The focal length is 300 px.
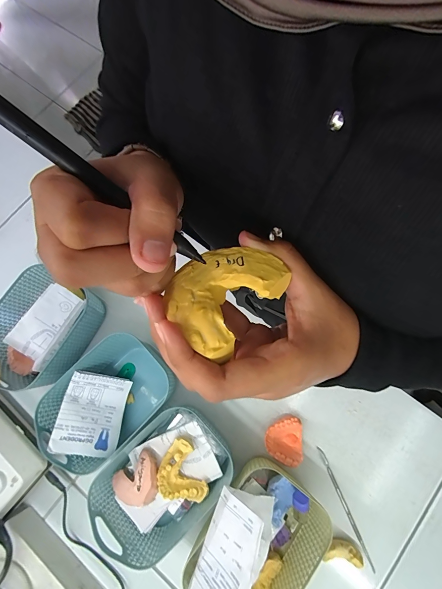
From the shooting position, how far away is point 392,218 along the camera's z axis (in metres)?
0.147

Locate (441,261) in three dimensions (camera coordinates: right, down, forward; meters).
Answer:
(0.109, -0.016, 0.146)

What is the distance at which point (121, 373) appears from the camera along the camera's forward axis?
0.450 m

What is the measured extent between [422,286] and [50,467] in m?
0.487

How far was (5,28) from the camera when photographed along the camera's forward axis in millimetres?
1953

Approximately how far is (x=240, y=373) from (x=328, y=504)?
382mm

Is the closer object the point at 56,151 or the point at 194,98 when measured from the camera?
the point at 56,151

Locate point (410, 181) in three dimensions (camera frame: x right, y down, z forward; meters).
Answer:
(0.088, -0.052, 0.138)

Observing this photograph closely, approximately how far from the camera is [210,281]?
15.9 centimetres

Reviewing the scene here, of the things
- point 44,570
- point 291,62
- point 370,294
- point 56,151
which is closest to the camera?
point 56,151

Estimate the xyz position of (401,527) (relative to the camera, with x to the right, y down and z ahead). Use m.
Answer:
(0.238, 0.308, 0.388)

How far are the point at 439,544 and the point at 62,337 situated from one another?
21.95 inches

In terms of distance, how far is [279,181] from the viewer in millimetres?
168

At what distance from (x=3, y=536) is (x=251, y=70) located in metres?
0.523

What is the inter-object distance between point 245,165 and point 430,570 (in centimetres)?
53.2

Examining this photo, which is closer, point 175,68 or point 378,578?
point 175,68

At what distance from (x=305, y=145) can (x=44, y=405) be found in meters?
0.416

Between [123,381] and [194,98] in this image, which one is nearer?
[194,98]

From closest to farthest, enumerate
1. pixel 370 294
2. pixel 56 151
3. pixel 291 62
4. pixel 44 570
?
pixel 56 151
pixel 291 62
pixel 370 294
pixel 44 570

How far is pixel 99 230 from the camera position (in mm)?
113

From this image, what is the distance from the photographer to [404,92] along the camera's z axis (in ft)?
0.429

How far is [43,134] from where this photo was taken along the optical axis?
12.0 cm

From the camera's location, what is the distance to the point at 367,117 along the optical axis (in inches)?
5.49
